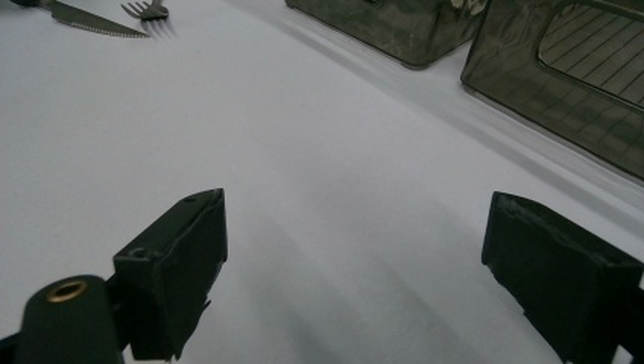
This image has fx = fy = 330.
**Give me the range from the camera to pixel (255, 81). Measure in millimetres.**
approximately 216 millimetres

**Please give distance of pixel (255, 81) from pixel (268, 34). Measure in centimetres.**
approximately 6.2 centimetres

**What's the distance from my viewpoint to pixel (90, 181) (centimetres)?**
approximately 16.6 centimetres

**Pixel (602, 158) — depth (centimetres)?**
approximately 15.9 centimetres

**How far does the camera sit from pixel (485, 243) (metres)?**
approximately 0.098 metres

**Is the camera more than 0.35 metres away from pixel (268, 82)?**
no

